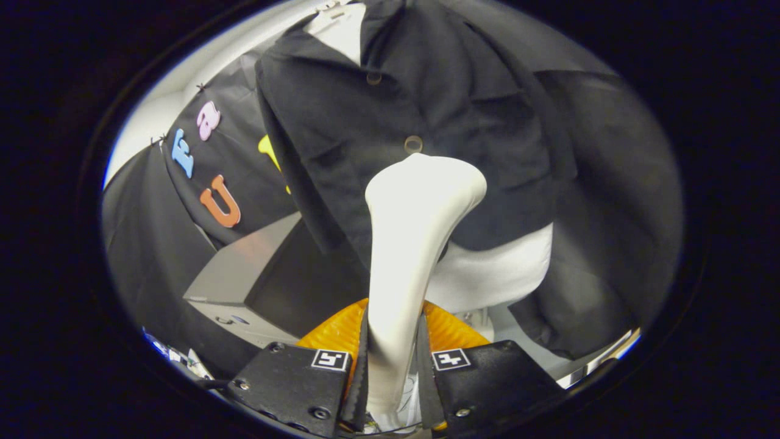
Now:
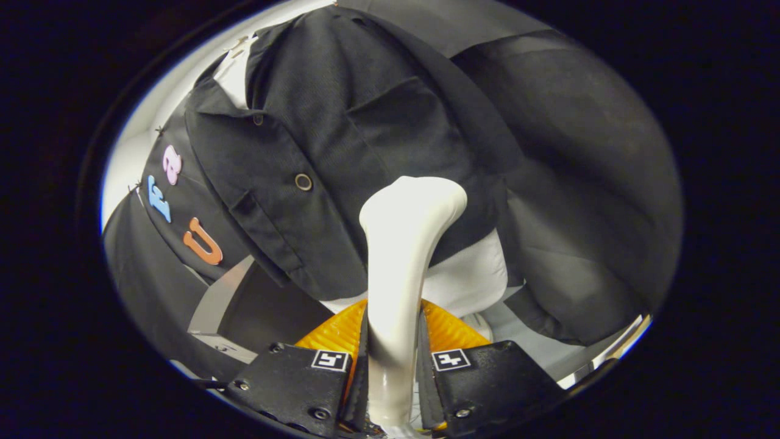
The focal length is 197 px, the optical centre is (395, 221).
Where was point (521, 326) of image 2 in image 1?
[519, 332]
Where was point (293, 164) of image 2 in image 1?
[408, 126]
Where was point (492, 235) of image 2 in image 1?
[549, 227]
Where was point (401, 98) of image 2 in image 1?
[511, 102]
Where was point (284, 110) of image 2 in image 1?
[407, 77]
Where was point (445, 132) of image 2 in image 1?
[538, 138]
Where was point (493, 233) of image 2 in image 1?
[550, 226]
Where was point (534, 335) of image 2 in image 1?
[530, 342]
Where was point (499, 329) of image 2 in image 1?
[500, 331]
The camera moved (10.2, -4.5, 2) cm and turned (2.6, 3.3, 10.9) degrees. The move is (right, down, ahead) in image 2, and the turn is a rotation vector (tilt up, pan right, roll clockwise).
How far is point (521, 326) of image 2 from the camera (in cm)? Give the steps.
Match in image 1: (519, 332)
Lens distortion: too large to triangulate
Depth ≈ 76.4 cm
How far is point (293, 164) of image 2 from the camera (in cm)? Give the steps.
Match in image 1: (408, 126)
Lens distortion: too large to triangulate
Depth ≈ 20.8 cm
